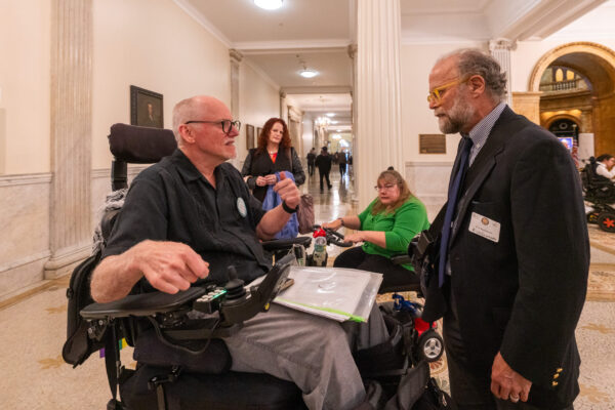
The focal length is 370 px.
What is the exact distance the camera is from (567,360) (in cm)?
108

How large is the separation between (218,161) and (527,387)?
58.5 inches

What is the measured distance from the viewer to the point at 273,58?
473 inches

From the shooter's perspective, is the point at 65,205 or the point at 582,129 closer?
the point at 65,205

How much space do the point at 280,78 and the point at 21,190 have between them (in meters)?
12.2

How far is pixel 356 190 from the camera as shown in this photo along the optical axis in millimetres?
10688

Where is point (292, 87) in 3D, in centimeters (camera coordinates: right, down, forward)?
(-67, -531, 1655)

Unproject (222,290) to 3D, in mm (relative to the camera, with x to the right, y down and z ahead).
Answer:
(-253, 256, 1093)

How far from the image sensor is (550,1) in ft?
23.4

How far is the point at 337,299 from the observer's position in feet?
4.04

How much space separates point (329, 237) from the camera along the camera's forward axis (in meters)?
2.27

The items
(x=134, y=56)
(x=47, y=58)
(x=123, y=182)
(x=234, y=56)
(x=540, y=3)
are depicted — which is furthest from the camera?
(x=234, y=56)

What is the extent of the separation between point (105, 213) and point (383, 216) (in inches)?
64.6

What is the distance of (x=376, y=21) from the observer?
15.1ft

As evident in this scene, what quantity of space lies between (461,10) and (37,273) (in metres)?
10.2

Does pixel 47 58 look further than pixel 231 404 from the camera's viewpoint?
Yes

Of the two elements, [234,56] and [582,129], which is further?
[582,129]

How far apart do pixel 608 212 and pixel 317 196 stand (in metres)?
7.74

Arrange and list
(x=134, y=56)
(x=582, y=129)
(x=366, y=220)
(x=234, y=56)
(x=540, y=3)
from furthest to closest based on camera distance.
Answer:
(x=582, y=129) → (x=234, y=56) → (x=540, y=3) → (x=134, y=56) → (x=366, y=220)

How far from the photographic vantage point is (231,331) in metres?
1.08

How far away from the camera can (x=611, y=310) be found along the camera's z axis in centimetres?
305

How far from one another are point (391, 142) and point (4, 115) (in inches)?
158

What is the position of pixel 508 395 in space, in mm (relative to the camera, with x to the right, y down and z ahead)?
(594, 560, 1077)
